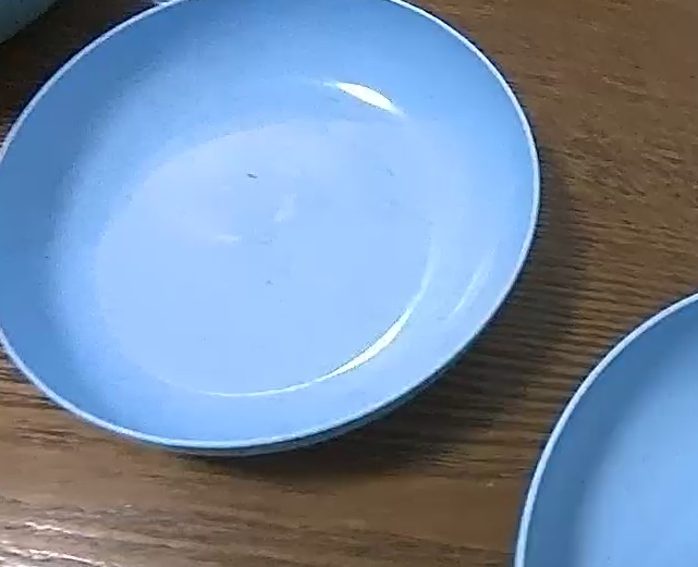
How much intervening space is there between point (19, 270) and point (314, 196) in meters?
0.08

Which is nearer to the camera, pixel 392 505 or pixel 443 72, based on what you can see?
pixel 392 505

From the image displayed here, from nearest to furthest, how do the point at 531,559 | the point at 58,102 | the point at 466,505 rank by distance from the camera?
the point at 531,559, the point at 466,505, the point at 58,102

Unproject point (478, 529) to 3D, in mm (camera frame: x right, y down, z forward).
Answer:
(29, 57, 182)

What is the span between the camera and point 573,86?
0.817 ft

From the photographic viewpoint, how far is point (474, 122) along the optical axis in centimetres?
21.5

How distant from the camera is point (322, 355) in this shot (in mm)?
201

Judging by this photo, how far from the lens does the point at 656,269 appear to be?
21.5cm

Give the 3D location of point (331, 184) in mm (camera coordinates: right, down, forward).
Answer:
(-5, -27, 225)

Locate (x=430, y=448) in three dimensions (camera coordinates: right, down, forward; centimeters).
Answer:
(1.9, 4.0, 19.3)

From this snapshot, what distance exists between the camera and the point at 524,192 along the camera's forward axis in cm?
19.4

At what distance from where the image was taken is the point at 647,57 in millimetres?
256

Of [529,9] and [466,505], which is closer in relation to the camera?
[466,505]

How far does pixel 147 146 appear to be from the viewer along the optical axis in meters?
0.23

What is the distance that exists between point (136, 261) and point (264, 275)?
36mm

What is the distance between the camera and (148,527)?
187 mm

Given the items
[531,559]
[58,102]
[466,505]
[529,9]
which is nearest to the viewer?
[531,559]

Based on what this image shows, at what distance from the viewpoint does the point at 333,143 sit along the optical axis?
23.0 cm

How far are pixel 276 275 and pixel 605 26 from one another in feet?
0.48

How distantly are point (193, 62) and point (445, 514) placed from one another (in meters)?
0.15

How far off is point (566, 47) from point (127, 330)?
0.17m

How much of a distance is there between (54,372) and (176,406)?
3.1 cm
